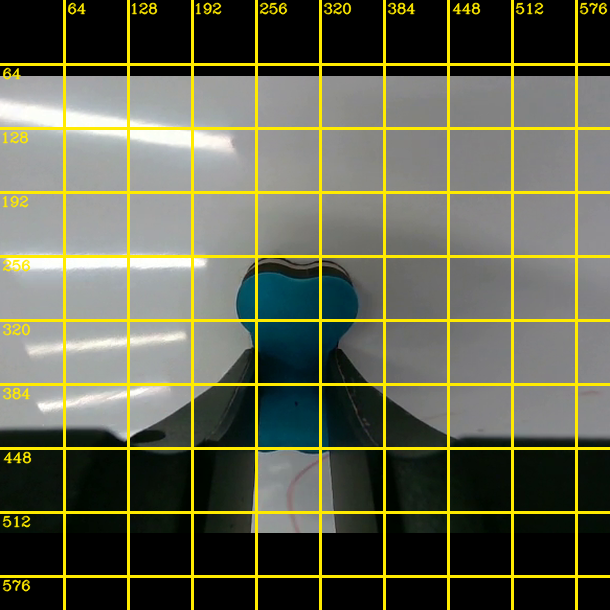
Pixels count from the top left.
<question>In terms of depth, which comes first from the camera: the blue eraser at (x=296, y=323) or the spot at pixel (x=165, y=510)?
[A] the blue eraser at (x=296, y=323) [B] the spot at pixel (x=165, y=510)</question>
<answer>B</answer>
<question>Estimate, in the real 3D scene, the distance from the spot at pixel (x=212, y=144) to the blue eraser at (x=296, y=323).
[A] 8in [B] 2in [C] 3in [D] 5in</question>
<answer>C</answer>
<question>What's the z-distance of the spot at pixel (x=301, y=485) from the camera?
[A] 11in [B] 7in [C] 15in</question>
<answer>B</answer>
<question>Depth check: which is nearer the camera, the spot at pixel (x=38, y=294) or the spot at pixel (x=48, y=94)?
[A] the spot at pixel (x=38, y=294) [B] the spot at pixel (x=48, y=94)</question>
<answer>B</answer>
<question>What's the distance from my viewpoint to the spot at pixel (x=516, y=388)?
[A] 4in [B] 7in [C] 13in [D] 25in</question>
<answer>B</answer>
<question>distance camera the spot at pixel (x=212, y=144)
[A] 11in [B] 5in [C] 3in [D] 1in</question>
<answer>B</answer>
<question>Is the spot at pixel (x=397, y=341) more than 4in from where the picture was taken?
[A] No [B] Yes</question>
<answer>B</answer>
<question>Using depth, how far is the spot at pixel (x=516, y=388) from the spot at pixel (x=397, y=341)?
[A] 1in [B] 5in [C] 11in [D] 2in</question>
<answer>D</answer>
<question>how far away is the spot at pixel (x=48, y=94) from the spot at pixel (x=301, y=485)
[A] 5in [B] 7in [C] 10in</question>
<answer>B</answer>
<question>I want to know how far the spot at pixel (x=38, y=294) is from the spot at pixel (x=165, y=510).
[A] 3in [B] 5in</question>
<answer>B</answer>
